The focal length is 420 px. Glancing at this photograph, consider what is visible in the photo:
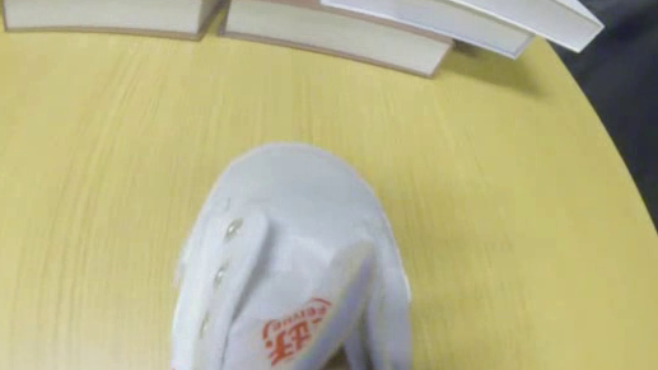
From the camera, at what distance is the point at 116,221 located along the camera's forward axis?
0.186m

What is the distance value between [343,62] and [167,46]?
13.0 centimetres

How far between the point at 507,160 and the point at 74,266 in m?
0.295

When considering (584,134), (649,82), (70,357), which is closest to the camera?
(70,357)

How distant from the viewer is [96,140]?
0.210 meters

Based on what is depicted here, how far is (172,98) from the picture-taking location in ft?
0.791

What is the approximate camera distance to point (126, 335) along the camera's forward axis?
154 millimetres

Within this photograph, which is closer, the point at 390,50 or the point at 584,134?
the point at 390,50

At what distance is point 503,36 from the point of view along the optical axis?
0.299 meters

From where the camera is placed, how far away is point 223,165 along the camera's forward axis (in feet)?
0.734

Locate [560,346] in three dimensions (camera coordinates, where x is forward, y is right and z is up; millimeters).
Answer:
(205, 138, -110)

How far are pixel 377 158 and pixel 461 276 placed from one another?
0.321ft

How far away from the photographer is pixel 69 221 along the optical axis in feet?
0.585

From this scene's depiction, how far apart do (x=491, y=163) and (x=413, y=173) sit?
0.074m

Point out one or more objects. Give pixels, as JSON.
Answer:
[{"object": "white canvas shoe", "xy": [276, 279]}, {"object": "wooden table", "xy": [12, 253]}]

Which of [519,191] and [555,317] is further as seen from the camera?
[519,191]

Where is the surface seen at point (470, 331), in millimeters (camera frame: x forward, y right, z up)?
(198, 73, -88)

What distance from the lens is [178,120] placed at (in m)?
0.233
